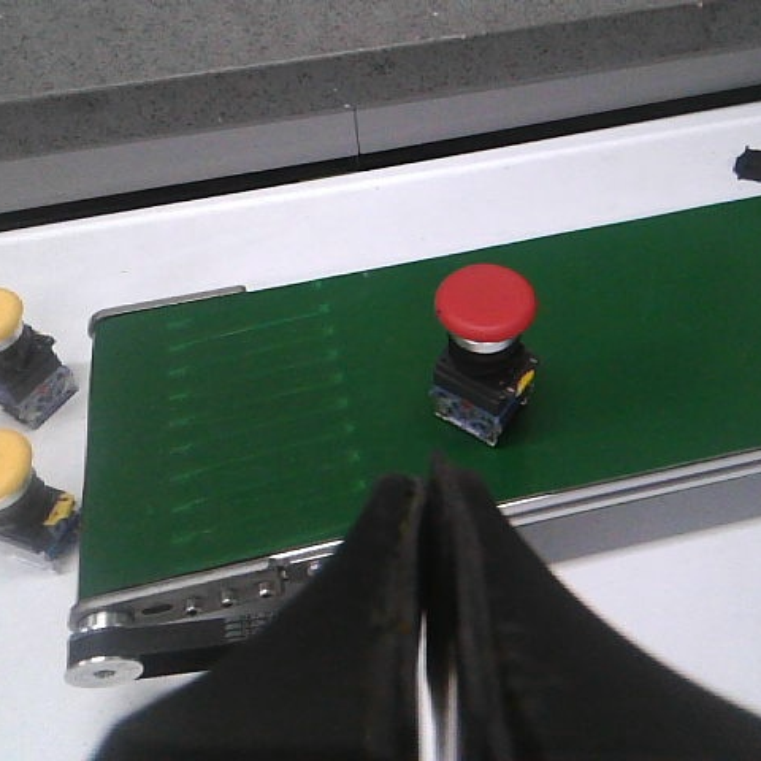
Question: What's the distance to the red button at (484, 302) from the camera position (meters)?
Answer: 0.290m

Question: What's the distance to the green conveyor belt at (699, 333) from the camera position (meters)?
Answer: 0.372m

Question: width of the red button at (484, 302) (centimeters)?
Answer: 3.8cm

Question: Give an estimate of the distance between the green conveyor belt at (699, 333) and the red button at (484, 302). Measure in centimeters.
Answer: 13.7cm

